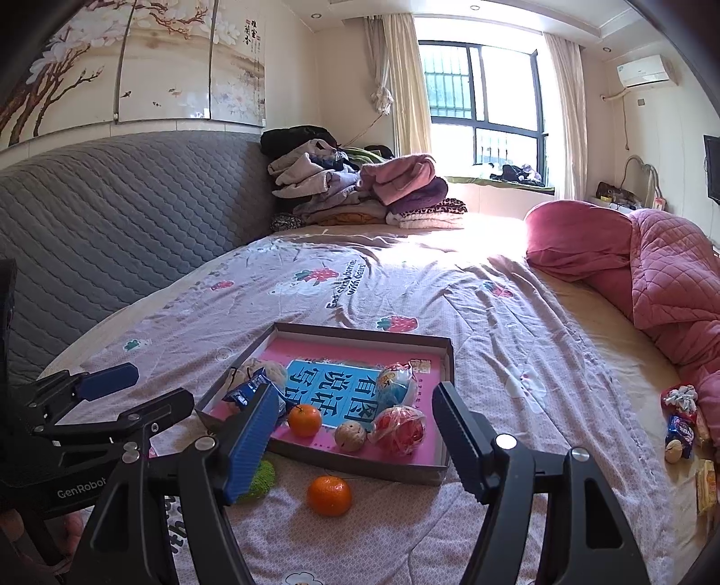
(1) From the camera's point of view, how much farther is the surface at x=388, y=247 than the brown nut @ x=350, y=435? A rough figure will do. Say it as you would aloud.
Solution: six hundred six millimetres
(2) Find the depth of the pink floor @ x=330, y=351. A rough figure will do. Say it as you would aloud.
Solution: four hundred forty millimetres
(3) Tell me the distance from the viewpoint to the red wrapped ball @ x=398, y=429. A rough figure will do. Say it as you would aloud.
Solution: two hundred twenty-six millimetres
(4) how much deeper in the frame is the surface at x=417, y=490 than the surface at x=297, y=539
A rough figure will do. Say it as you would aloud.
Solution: forty-seven millimetres
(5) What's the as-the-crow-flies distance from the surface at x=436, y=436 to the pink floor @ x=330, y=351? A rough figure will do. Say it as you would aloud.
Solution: two hundred twenty-one millimetres
